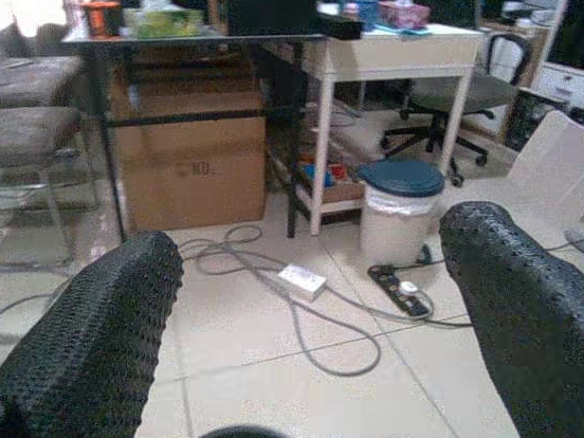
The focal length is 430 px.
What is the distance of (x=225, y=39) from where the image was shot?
1.170 metres

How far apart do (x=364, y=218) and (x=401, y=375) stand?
518mm

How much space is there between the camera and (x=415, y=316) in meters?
1.239

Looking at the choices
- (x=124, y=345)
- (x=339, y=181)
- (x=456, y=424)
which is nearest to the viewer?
(x=124, y=345)

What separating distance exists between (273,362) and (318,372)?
11.8 cm

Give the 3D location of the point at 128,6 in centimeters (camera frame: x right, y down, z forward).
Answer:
(-48.9, -63.5, 125.3)

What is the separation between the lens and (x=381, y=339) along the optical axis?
1.186m

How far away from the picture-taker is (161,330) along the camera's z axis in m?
0.090

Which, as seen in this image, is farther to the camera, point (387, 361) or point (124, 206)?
point (124, 206)

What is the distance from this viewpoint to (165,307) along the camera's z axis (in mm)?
93

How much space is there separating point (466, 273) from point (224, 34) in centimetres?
124.2

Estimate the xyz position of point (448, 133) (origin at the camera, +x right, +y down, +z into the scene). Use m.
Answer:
(0.573, -0.314, 1.590)

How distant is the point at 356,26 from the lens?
1172 mm

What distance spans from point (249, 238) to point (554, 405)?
149.0 centimetres

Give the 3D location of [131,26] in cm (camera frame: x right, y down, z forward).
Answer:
(-42.1, -50.5, 110.4)

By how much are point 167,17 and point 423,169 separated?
2.887 ft

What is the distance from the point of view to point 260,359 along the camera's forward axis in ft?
3.617

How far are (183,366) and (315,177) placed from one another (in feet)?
2.425

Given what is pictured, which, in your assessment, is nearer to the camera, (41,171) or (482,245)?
(482,245)

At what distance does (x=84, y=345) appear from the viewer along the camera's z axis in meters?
0.061

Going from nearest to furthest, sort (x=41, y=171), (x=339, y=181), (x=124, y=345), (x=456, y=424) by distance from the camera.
(x=124, y=345)
(x=456, y=424)
(x=41, y=171)
(x=339, y=181)

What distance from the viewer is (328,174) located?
161.5cm

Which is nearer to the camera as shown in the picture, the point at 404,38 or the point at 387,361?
the point at 387,361
